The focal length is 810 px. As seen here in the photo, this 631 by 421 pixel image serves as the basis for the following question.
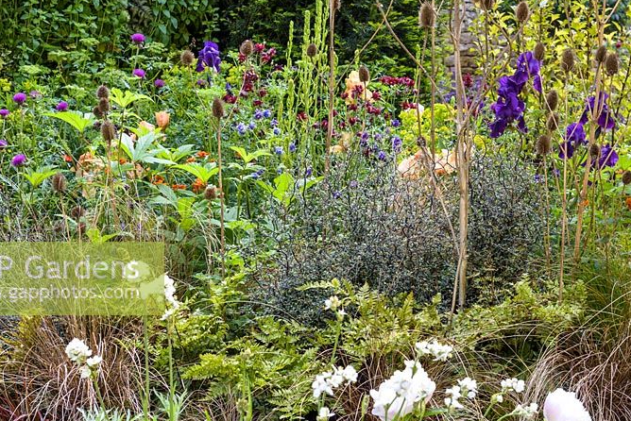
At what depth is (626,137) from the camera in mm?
3454

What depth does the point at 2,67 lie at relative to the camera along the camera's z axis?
569cm

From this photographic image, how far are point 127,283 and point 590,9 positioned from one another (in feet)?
10.3

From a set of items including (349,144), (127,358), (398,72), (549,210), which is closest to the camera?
(127,358)

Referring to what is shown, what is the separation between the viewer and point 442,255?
281cm

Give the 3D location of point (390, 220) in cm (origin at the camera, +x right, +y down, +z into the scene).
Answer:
(25, 3, 275)

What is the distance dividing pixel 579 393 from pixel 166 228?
5.41 ft

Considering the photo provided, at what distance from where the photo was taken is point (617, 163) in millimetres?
3061

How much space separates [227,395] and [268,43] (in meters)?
5.46

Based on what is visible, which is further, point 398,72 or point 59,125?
point 398,72

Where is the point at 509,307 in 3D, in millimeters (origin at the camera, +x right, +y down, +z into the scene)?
(585, 292, 2445)

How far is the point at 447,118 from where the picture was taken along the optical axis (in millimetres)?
4102

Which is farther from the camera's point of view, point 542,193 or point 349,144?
point 349,144

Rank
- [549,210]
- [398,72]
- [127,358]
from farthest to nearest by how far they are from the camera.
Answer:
[398,72] > [549,210] > [127,358]

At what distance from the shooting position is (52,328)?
8.12ft

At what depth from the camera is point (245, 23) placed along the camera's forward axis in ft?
23.8

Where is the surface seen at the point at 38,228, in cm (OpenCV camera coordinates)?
(-100, 7, 293)

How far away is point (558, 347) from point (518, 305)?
0.17m

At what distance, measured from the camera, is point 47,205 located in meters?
3.79

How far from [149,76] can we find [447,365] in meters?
4.59

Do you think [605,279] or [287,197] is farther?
[287,197]

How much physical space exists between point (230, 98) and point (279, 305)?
1637mm

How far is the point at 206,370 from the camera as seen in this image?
221cm
